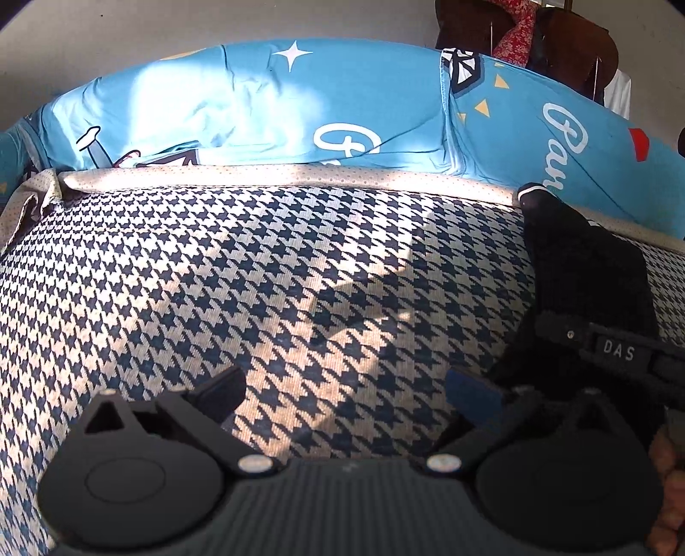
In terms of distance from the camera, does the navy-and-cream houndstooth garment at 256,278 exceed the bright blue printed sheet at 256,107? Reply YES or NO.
NO

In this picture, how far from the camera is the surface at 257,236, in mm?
286 millimeters

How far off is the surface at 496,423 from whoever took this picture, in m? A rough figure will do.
0.07 meters

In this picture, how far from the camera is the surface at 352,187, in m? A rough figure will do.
0.35 meters

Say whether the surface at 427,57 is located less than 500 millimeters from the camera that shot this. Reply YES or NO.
YES

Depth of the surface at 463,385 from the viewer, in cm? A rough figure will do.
12 centimeters

